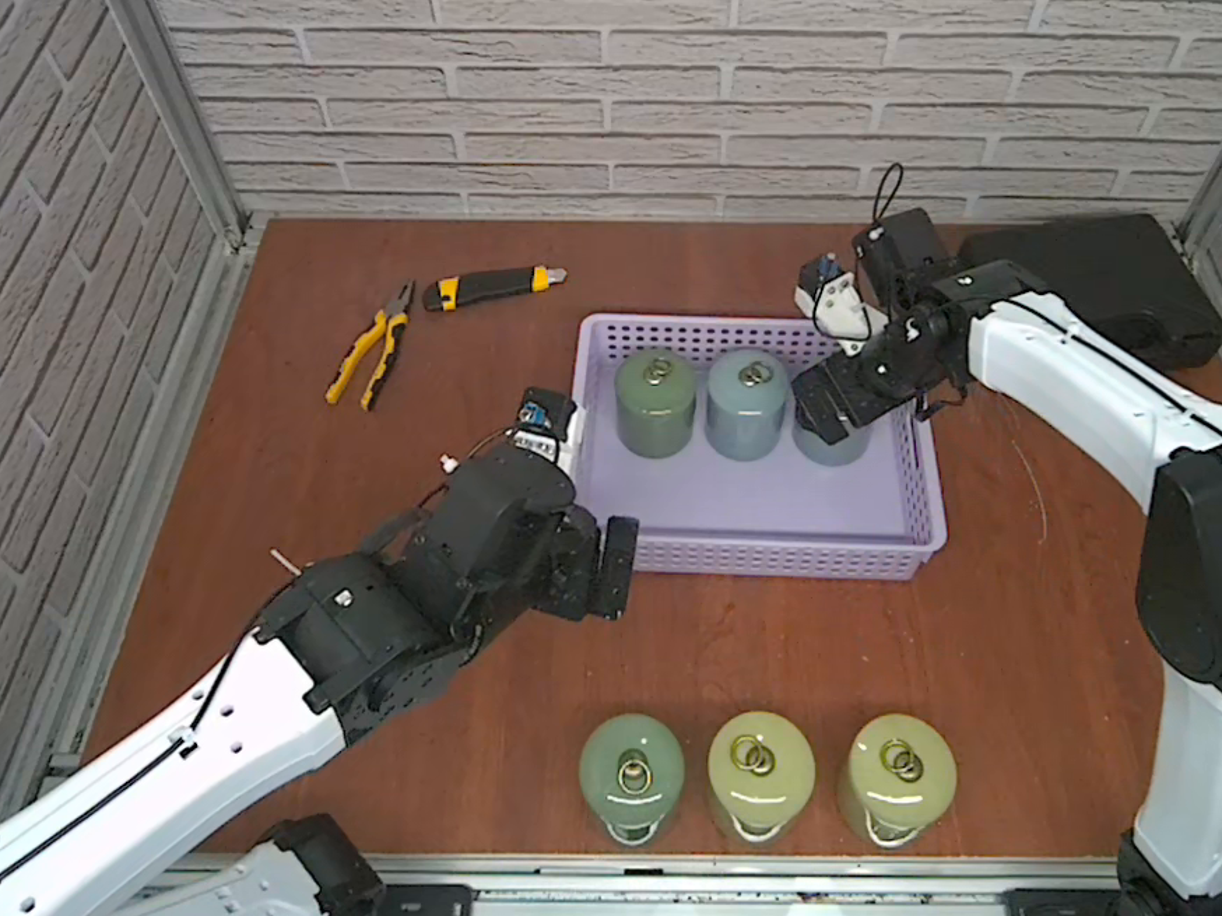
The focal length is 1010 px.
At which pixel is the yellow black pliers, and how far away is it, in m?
(383, 336), 1.099 m
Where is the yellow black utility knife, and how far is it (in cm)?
(443, 297), 113.9 cm
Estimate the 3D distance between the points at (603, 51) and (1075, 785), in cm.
82.3
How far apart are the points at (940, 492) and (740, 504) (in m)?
0.195
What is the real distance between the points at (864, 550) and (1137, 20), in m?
0.628
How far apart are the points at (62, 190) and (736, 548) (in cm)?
68.9
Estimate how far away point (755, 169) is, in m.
1.212
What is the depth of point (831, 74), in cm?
111.4
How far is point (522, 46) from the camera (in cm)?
108.0
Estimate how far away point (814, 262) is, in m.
0.883
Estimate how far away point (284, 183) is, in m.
1.225
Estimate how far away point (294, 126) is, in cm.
116.0
